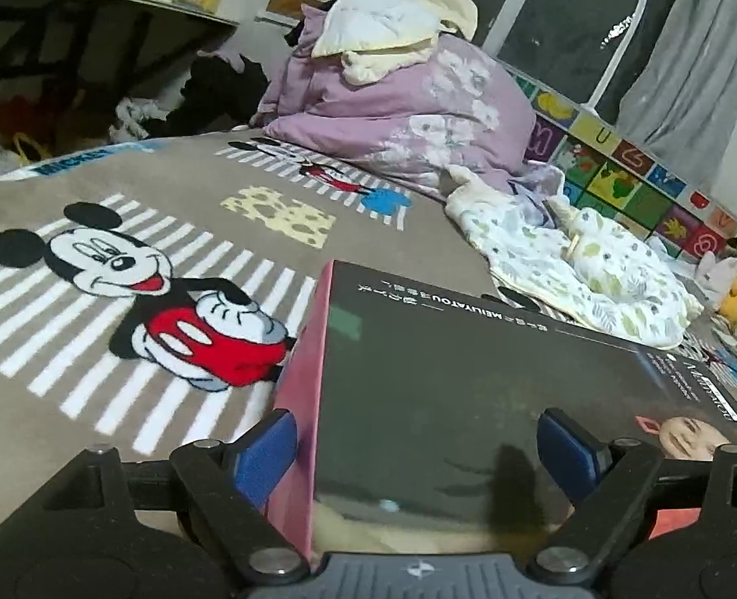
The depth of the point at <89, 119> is 138.7 centimetres.
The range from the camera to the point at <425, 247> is 74.3 centimetres.
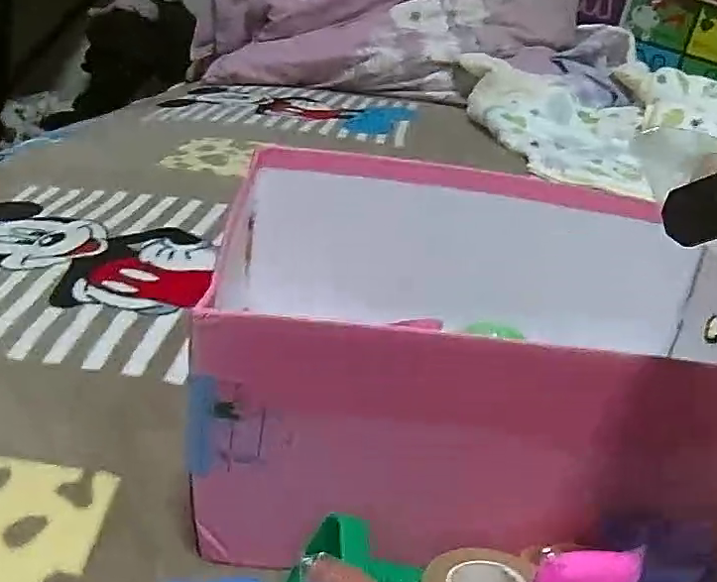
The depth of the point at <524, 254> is 43.0 centimetres.
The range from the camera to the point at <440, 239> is 42.5 centimetres.
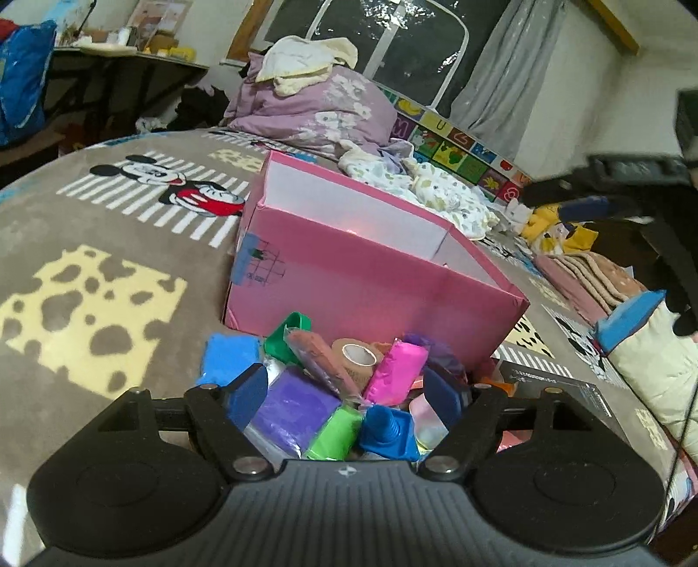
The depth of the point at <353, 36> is 134.1 centimetres.
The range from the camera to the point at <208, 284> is 27.5 centimetres.
